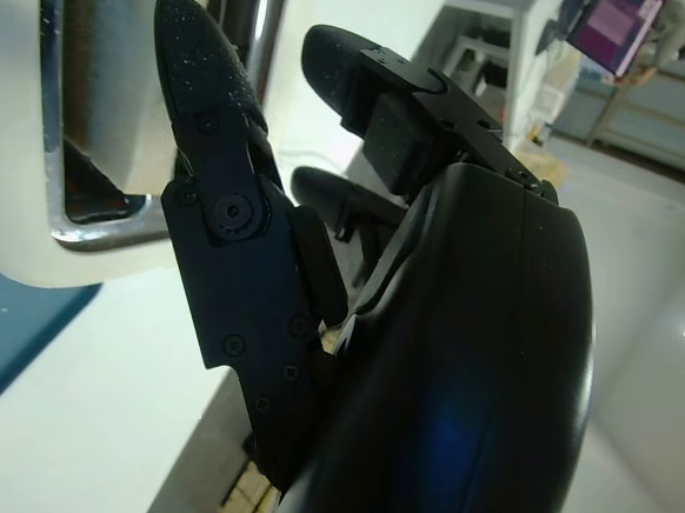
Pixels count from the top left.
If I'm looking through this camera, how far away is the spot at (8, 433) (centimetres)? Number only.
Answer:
33.1
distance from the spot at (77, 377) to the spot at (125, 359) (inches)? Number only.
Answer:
2.0
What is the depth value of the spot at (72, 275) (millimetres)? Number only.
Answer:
139
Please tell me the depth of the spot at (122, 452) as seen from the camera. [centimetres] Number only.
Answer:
49.3
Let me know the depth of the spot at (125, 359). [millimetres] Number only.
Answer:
408
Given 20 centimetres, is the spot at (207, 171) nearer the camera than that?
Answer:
Yes.
